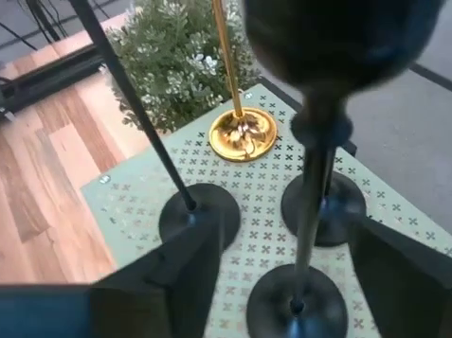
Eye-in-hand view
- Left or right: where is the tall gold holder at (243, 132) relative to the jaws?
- left
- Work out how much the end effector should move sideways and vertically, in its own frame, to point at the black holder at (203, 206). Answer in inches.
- left 2.1 in, then down 2.2 in
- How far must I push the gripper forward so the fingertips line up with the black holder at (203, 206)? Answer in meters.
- 0.123 m
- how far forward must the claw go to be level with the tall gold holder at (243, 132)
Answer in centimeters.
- 19.0 cm
